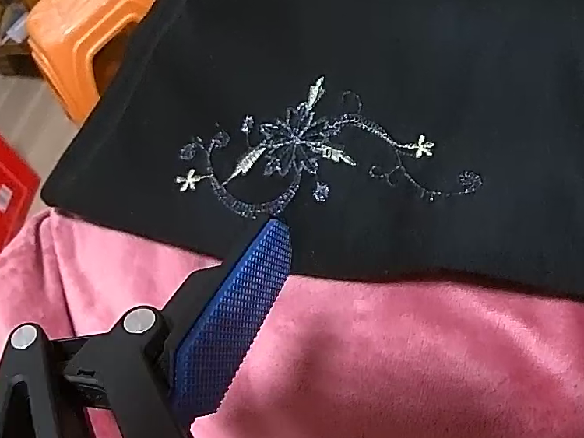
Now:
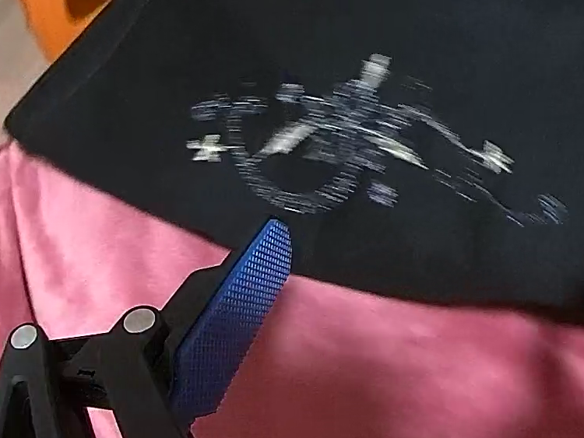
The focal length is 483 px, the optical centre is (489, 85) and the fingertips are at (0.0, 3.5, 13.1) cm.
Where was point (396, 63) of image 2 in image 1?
[332, 82]
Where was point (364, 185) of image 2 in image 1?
[307, 188]
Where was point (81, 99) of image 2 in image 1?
[98, 164]
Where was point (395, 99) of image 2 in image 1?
[333, 113]
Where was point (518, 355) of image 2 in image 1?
[451, 321]
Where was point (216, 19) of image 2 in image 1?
[192, 76]
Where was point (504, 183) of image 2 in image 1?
[429, 167]
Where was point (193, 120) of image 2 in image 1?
[181, 160]
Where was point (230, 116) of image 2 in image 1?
[206, 152]
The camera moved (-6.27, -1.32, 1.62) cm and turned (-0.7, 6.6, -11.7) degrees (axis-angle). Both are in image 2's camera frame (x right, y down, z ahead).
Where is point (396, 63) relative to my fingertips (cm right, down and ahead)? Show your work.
Same point in image 1: (332, 82)
Lens distortion: small
Without the rotation = (332, 82) rotated by (0.7, -6.6, 11.7) degrees = (273, 37)
Shift in x = 273 − 396 = -123 px
Pixels from centre = 273 − 489 = -216 px
Depth = (focal length × move right − pixels from centre × move ahead) ÷ shift = (483 × (-6.27) − (-216) × 1.62) ÷ (-123) = (-3028.41 − (-349.92)) ÷ (-123) = -2678.49 ÷ (-123) = 21.8 cm
Right of the camera = (x − centre x) × depth ÷ focal length = (396 − 489) × 21.8 ÷ 483 = -4.2 cm
Down from the camera = (y − centre y) × depth ÷ focal length = (63 − 85) × 21.8 ÷ 483 = -1.0 cm
Offset = (right, down, depth) − fingertips = (-4.2, -1.0, 21.8) − (0.0, 3.5, 13.1) = (-4.2, -4.5, 8.7) cm
If I closed now, would that point be between the fingertips? no
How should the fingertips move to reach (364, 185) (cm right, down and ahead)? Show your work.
Same point in image 1: (307, 188)
Lens distortion: too large to triangulate
Depth by eye ≈ 17.3 cm
Right of the camera ≈ -4.7 cm
Down from the camera ≈ 3.7 cm
Offset = (right, down, depth) − fingertips = (-4.7, 3.7, 17.3) − (0.0, 3.5, 13.1) = (-4.7, 0.2, 4.2) cm
If I closed now, would that point be between the fingertips? no
